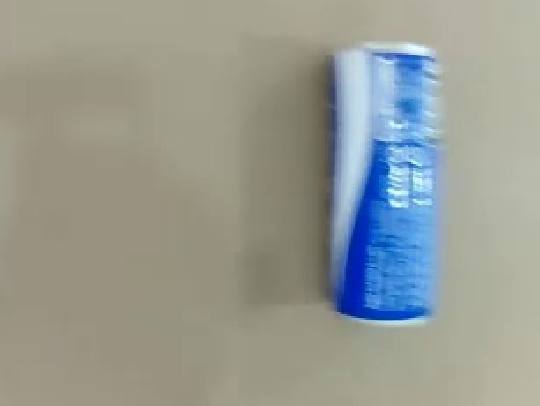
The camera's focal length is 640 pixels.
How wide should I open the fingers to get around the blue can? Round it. ~5 cm.
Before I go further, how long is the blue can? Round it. ~13 cm.
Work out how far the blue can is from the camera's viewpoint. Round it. ~28 cm.
